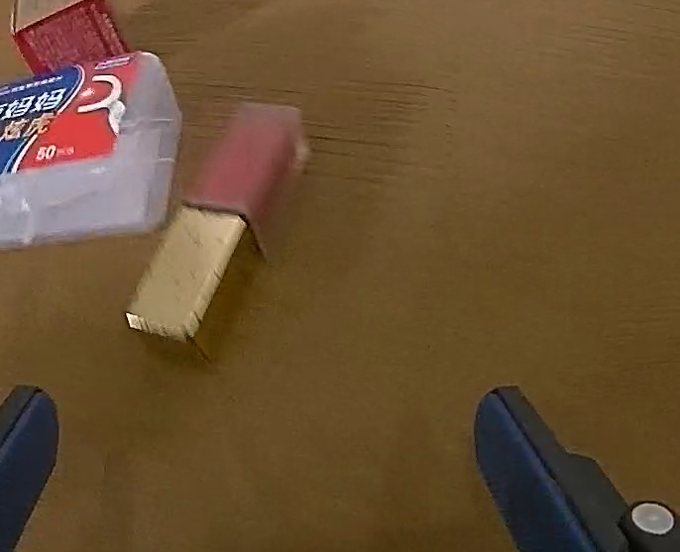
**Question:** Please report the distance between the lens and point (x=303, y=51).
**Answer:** Estimated at 22.3 centimetres.

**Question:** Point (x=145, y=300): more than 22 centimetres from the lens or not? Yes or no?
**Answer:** No

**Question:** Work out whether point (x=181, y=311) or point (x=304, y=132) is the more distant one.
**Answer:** The farther one is point (x=304, y=132).

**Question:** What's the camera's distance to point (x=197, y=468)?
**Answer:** Approximately 14.1 centimetres.

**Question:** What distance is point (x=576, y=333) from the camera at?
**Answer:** Close to 14.6 centimetres.

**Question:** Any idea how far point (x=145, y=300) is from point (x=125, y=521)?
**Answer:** Estimated: 5.6 centimetres.

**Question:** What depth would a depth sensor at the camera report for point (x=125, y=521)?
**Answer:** The camera is 13.5 centimetres from point (x=125, y=521).

